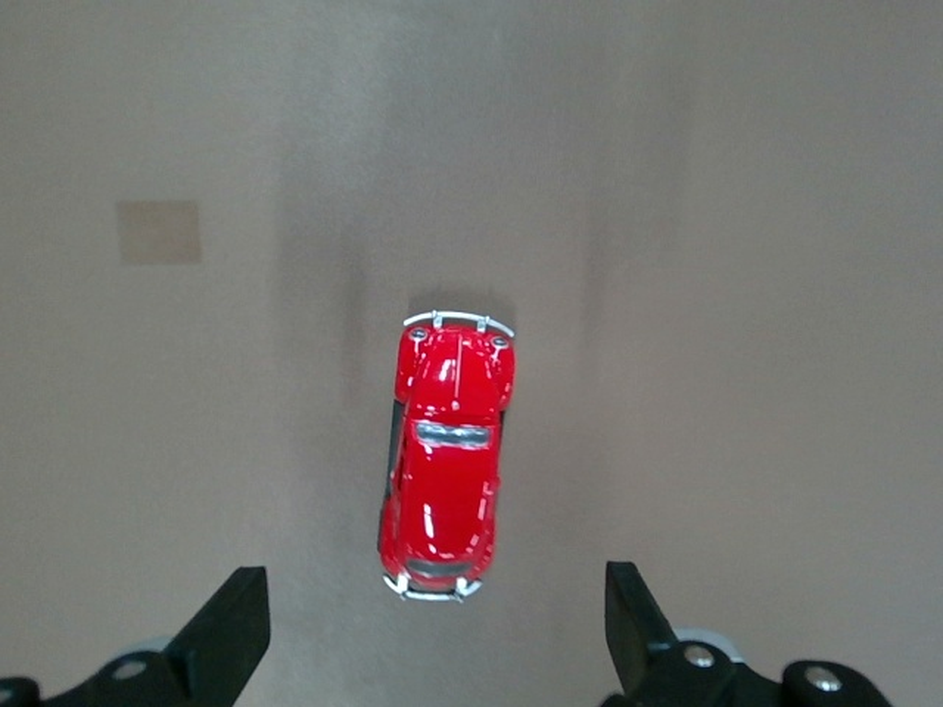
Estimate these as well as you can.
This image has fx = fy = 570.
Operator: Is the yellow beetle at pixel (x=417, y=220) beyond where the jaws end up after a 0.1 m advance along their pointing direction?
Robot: Not in the image
Operator: Find the beetle and give the pixel.
Robot: (x=444, y=457)
